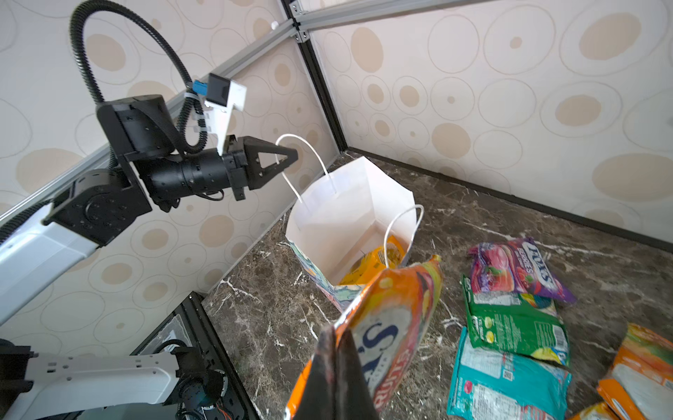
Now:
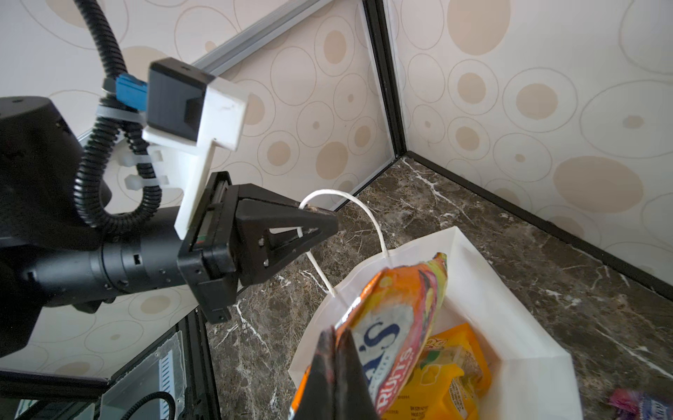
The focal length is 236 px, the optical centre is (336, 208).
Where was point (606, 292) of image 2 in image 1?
[467, 201]
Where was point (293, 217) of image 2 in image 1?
[273, 147]
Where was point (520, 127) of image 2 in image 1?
[407, 113]
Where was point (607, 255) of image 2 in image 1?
[469, 183]
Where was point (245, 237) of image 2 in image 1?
[252, 156]
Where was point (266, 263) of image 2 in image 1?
[261, 174]
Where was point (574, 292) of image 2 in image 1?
[452, 206]
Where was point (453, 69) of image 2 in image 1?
[362, 82]
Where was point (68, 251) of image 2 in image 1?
[170, 165]
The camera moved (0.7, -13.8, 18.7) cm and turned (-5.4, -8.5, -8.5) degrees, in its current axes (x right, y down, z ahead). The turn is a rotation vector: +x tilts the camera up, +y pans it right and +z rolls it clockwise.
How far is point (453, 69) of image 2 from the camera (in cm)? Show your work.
Match in image 1: (362, 82)
Lens distortion: small, but non-square pixels can throw off triangulation
Depth ≈ 45.6 cm
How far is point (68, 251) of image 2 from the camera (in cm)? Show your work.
Match in image 1: (170, 165)
Lens distortion: small
Corrected for the turn = (170, 165) rotated by (5.4, 8.5, 8.5) degrees = (223, 126)
Shift in x = 223 − 68 = 155 px
Pixels from centre = 223 − 336 = -113 px
Depth = (focal length × move right − pixels from centre × move ahead) / shift = (236 × 0.7 − (-113) × 18.7) / 155 = (165.2 − (-2113.1)) / 155 = 2278.3 / 155 = 14.7 cm
